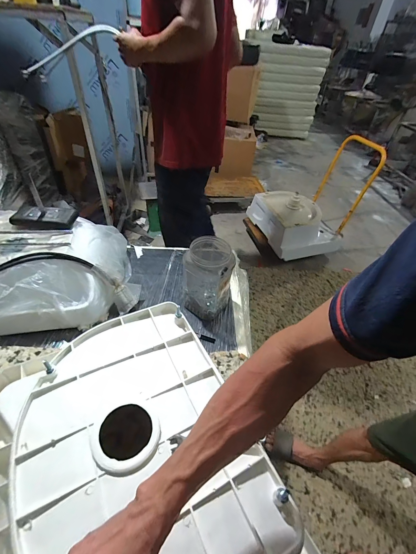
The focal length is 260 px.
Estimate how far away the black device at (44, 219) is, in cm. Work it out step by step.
Opposite edges: (9, 217), (75, 220)
Physical span ~ 24.9 cm
Apparent span = sqrt((75 - 9)**2 + (220 - 217)**2) = 66 px
Distance from the camera = focal length * physical span / apparent span = 260 * 24.9 / 66 = 98.1 cm
